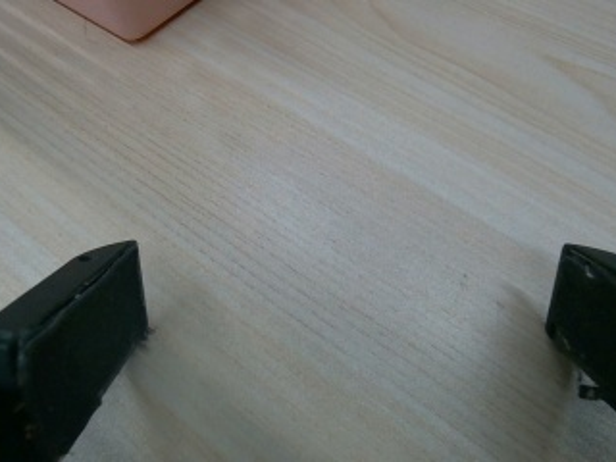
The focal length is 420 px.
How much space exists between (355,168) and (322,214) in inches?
0.70

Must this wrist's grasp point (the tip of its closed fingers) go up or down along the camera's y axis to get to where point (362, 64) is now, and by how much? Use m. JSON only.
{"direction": "up", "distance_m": 0.061}

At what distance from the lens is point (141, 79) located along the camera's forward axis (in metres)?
0.135

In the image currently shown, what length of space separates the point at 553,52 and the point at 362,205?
9.1cm

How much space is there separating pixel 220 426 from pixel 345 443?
0.027m

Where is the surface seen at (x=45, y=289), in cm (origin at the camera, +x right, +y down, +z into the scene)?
(-4.1, 0.9, 6.5)

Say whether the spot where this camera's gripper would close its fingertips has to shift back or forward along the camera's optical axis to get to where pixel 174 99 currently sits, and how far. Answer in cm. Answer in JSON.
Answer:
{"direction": "forward", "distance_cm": 1.9}

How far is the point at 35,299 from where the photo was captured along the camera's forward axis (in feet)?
0.203

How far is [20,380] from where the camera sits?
53mm

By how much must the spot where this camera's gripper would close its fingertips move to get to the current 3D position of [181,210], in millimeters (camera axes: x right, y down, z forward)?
(-43, -12, 1)

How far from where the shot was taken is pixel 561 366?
0.095 m

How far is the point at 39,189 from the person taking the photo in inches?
4.58

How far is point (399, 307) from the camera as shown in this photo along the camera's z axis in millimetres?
101

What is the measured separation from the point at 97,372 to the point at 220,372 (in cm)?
3.1

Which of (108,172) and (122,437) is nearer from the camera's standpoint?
(122,437)

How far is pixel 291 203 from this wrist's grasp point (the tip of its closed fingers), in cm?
2.0

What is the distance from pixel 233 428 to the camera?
0.293 feet

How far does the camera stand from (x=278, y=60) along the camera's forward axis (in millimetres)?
139

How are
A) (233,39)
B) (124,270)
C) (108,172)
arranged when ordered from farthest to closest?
(233,39), (108,172), (124,270)

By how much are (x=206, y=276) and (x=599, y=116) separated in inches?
4.99

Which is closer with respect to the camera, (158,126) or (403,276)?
(403,276)

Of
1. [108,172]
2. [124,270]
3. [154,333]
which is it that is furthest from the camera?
[108,172]

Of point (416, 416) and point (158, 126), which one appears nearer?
point (416, 416)

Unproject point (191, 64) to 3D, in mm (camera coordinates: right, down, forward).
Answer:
(-38, -55, 138)

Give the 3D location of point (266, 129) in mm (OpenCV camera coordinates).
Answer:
(-12, -30, 126)

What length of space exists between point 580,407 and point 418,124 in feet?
0.275

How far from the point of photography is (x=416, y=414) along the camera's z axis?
0.091 m
